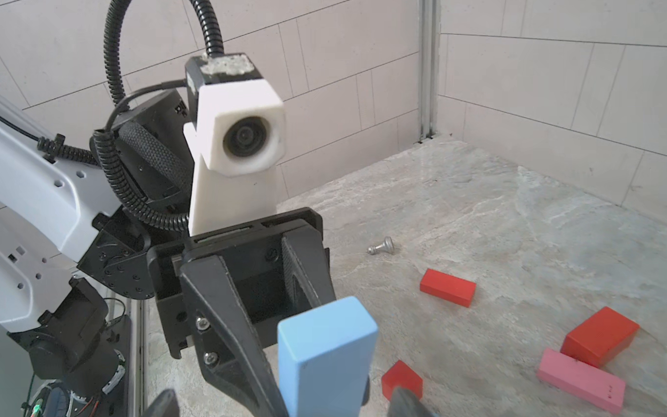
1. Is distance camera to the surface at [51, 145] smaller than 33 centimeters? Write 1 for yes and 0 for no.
1
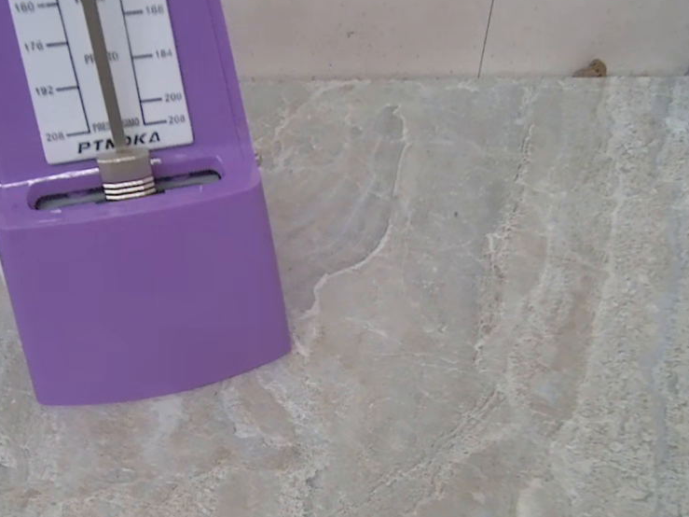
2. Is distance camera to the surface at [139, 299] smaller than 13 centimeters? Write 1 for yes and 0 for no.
0
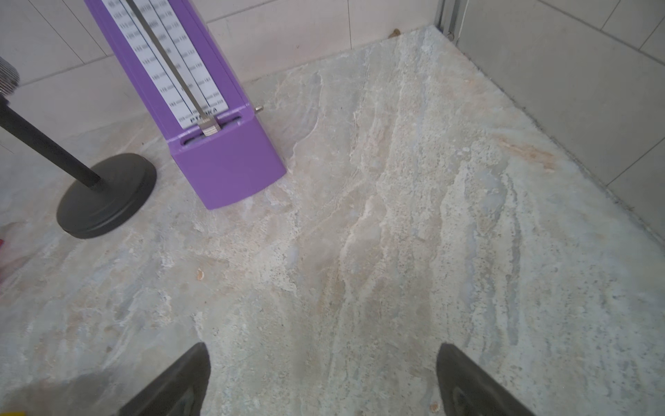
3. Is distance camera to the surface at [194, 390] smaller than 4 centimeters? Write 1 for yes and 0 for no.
0
